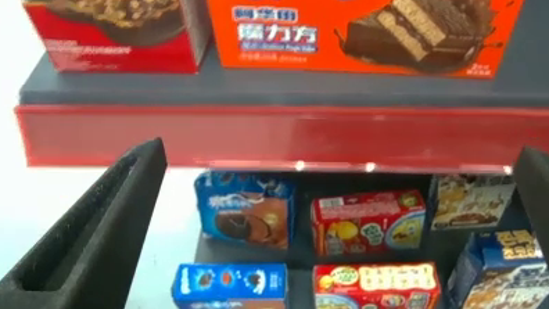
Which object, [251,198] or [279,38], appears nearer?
[279,38]

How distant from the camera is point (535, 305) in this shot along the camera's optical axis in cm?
47.0

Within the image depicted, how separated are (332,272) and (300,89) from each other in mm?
280

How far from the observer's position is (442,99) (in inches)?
9.28

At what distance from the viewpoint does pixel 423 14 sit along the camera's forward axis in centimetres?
22.4

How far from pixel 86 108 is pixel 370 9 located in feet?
0.554

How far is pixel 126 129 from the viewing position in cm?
26.7

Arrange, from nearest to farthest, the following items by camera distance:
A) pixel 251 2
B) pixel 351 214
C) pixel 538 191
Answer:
1. pixel 538 191
2. pixel 251 2
3. pixel 351 214

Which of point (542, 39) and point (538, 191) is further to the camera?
point (542, 39)

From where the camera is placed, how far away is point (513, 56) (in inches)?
9.96

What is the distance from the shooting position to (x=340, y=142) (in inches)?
9.52

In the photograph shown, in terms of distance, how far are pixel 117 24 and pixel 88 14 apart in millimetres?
17

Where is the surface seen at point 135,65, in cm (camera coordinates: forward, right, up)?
(28.0, -8.2, 5.2)

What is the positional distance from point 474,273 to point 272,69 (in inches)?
12.04

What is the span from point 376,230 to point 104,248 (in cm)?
46.2

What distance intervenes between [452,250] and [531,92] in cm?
36.7

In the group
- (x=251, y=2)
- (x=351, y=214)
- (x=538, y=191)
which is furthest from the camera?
(x=351, y=214)

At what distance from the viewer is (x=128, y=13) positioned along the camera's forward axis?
0.845 feet

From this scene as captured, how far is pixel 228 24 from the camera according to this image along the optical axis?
251 mm

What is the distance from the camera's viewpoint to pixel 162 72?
0.279 m

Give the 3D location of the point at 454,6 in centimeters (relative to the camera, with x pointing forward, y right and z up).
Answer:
(21.8, 8.7, 7.1)

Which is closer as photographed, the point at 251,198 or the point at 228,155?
the point at 228,155

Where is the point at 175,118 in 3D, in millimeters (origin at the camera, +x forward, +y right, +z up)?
(258, -54, 19)
